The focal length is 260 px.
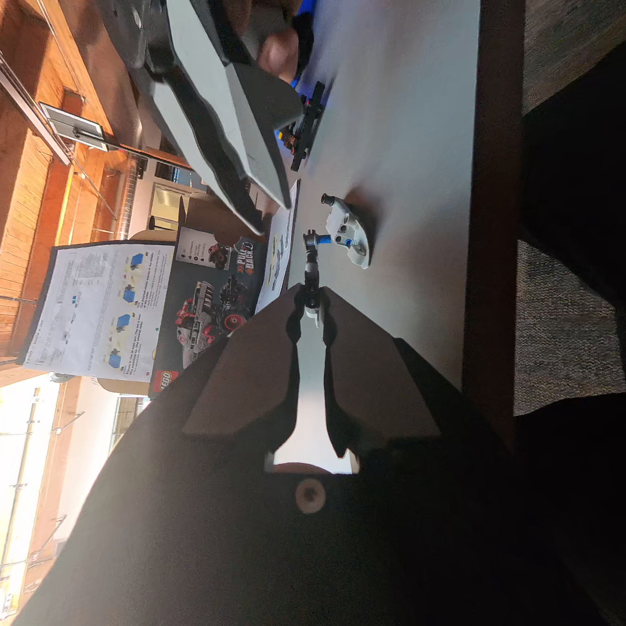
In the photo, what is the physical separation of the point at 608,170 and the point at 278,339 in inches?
9.60

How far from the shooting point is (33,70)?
11.365 feet

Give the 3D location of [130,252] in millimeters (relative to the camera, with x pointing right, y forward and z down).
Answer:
(-392, 563, -129)

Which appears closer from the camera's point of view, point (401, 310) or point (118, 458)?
point (118, 458)

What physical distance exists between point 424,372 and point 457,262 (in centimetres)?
5.4

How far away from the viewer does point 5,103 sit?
10.791 ft

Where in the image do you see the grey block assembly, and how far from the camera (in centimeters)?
(349, 233), 18.1 centimeters

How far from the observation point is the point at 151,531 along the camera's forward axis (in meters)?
0.045

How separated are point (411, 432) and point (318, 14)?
545mm

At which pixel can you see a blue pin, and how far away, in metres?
[323, 240], 0.154 metres

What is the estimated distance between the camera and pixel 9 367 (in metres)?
3.480

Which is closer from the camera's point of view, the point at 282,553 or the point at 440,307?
the point at 282,553

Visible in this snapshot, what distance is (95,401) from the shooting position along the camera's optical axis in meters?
4.951

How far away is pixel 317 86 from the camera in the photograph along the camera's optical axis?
275 mm

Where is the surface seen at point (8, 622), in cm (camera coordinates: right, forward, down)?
(-465.2, 401.4, 472.7)

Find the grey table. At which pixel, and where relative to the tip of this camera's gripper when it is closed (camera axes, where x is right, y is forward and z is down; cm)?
(406, 135), offset (5.4, -0.1, -8.7)

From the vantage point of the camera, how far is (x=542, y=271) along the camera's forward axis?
0.739 m

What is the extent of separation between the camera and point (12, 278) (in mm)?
3752

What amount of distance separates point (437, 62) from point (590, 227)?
158 millimetres

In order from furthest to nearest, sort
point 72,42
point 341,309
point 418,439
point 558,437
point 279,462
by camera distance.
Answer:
1. point 72,42
2. point 279,462
3. point 558,437
4. point 341,309
5. point 418,439
